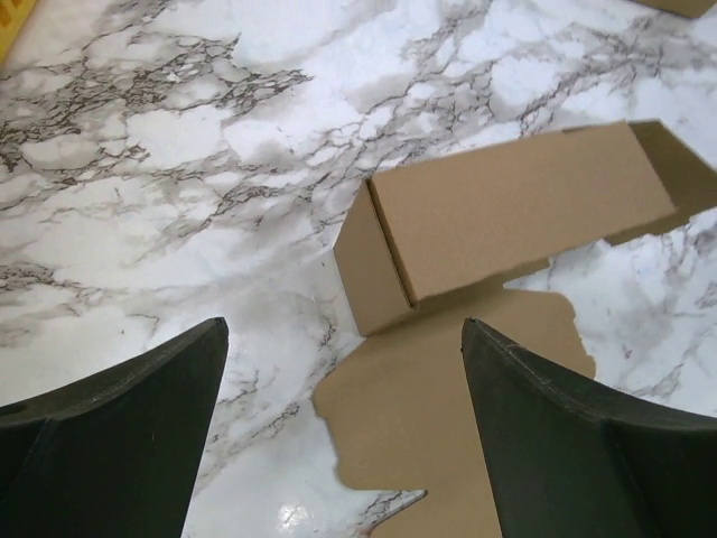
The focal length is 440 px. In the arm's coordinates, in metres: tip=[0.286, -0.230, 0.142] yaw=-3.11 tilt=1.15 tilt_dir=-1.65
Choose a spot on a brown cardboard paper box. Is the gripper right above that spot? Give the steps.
Brown cardboard paper box: pixel (437, 232)
Where the gripper would land: (301, 358)
Error right in the image ≈ 0.044 m
Error up in the image ≈ 0.046 m
Image right, in the arm's axes = (cos(yaw), sin(yaw)) = (cos(-3.11), sin(-3.11)) = (-1.000, -0.032)
Image up, in the arm's axes = (-sin(yaw), cos(yaw)) = (0.032, -1.000)
Move = error right · image right + error up · image up = 0.044 · (-1.000, -0.032) + 0.046 · (0.032, -1.000) = (-0.043, -0.047) m
Goal = tip + move = (0.286, -0.230) + (-0.043, -0.047) = (0.243, -0.277) m
Distance to move = √((-0.043)² + (-0.047)²) = 0.064 m
Lined up (within 0.02 m)? 0.064 ≥ 0.02, so no
